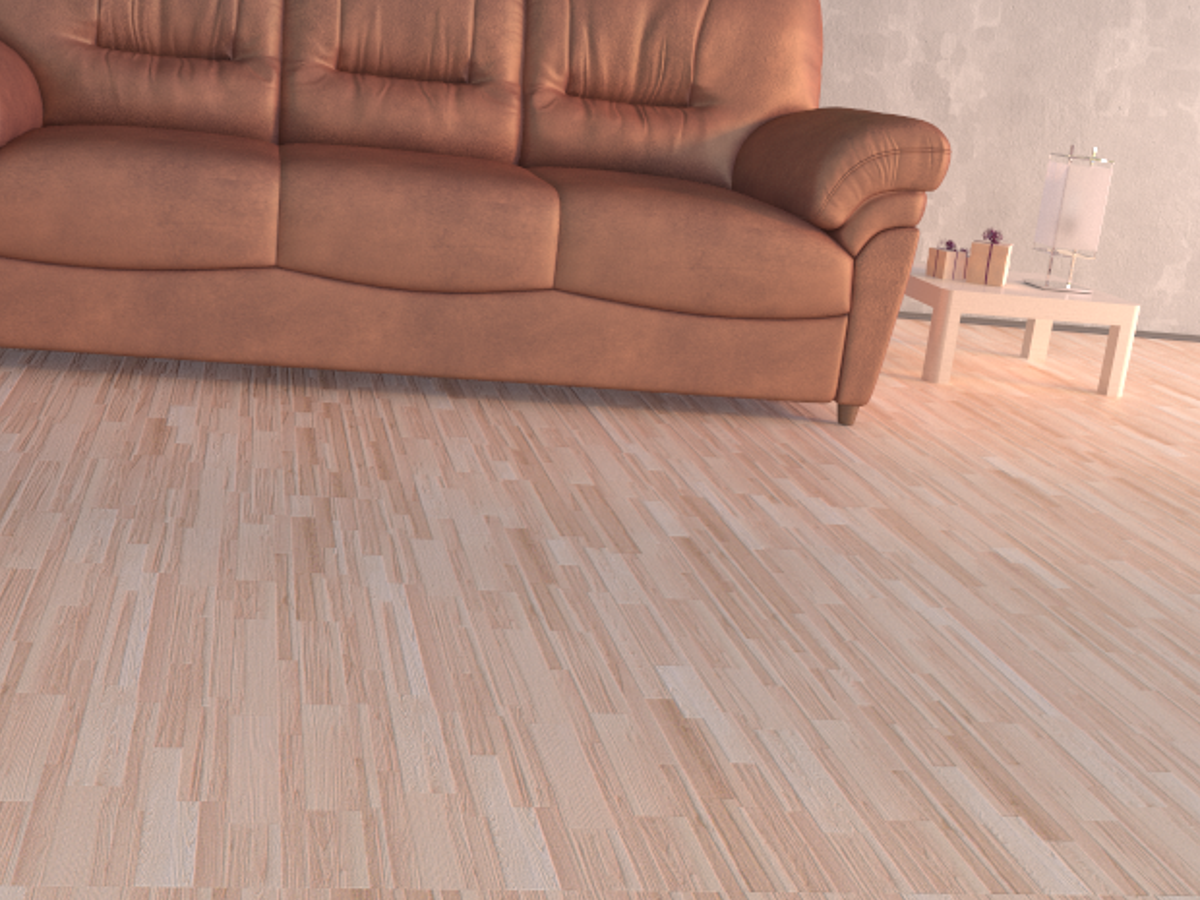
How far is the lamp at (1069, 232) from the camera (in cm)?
455.3
